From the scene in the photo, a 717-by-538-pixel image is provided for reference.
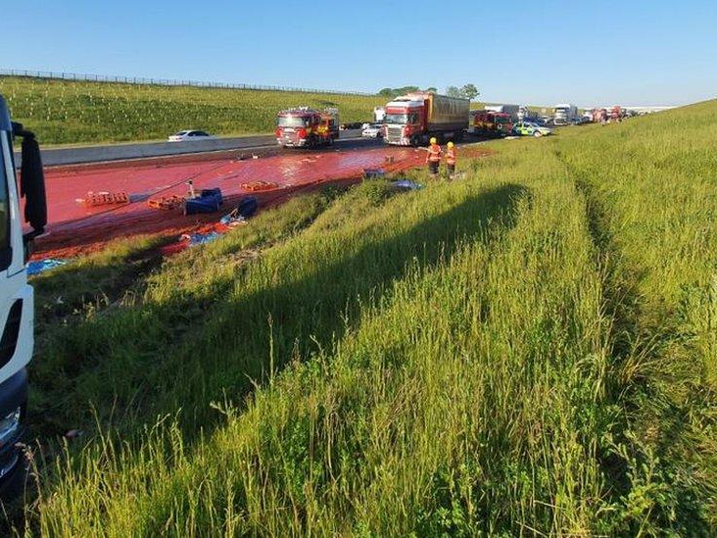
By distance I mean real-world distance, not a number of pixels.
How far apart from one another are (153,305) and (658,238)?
6146 mm

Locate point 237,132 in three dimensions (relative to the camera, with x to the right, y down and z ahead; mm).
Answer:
(-12437, -13970, 52682)

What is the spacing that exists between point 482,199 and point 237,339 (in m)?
7.15

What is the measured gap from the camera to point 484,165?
64.1ft

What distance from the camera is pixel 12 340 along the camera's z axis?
2905 millimetres

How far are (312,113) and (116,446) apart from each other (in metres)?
34.1

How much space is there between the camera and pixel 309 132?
113ft

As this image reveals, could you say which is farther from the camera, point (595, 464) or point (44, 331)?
point (44, 331)

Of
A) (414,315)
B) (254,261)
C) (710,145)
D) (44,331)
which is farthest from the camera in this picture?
(710,145)

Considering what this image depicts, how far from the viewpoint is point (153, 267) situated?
370 inches

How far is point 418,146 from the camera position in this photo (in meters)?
38.7

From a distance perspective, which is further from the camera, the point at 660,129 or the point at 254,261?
the point at 660,129

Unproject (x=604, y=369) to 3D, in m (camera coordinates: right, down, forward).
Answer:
(1.60, 0.66, 3.38)

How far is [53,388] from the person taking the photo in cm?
479

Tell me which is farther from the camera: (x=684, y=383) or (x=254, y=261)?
(x=254, y=261)

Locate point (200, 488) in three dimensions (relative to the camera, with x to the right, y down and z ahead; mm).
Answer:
(-743, 1028, 2405)

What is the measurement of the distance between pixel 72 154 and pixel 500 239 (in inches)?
948

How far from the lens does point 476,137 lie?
171 feet

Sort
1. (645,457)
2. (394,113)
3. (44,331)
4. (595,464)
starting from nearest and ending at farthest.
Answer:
(595,464) < (645,457) < (44,331) < (394,113)

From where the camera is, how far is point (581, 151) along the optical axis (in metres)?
20.9

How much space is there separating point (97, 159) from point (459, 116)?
102 feet

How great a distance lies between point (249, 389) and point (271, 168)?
72.4 ft

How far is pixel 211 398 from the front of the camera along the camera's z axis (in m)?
3.68
